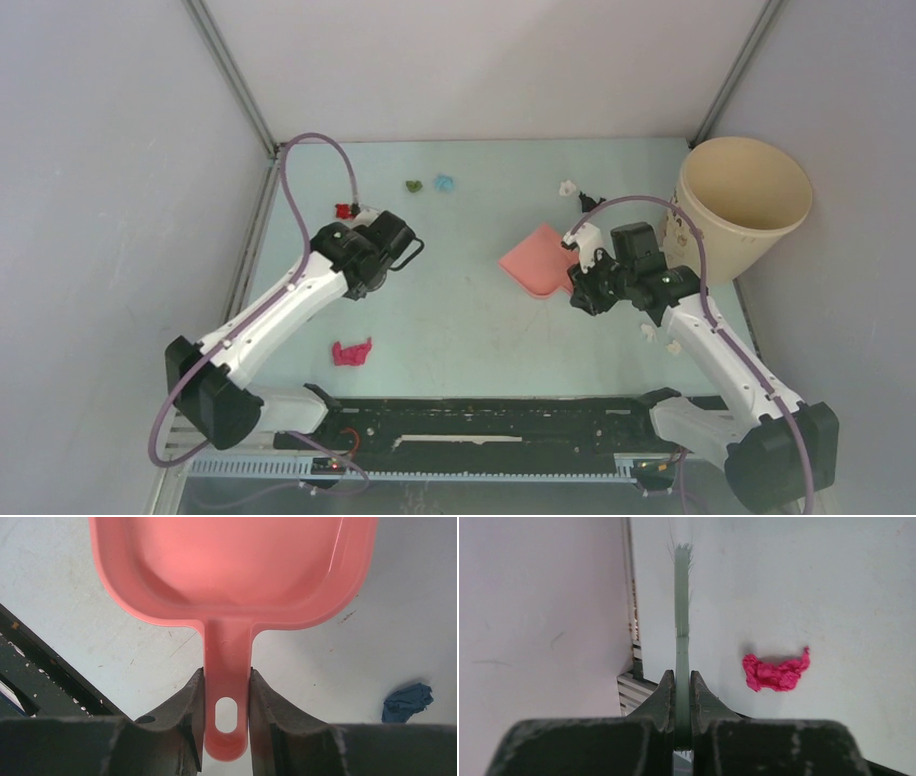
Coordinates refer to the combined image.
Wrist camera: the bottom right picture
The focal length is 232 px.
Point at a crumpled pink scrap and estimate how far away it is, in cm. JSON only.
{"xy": [777, 673], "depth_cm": 29.4}
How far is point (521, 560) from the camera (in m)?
0.333
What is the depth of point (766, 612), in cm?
29.6
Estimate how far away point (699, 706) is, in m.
0.085
